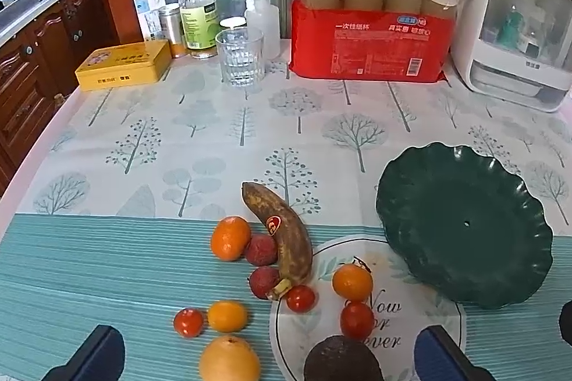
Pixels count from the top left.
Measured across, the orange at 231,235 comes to 0.04 m.
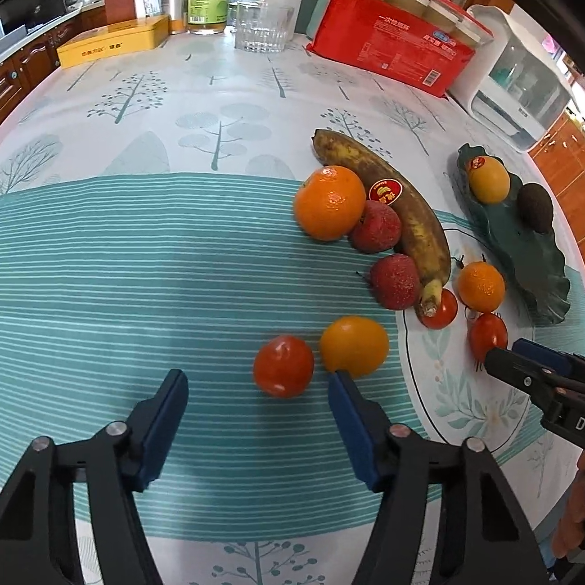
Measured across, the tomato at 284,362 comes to 0.03 m.
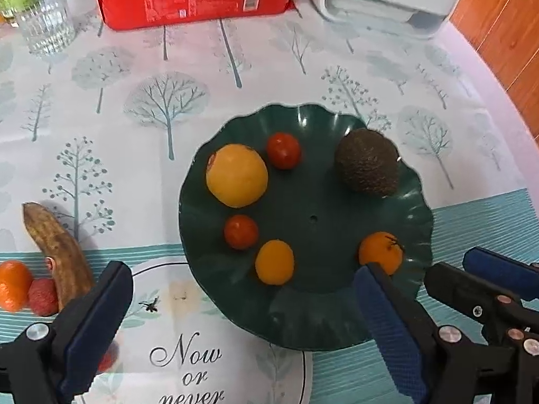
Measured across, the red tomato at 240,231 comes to 0.03 m.
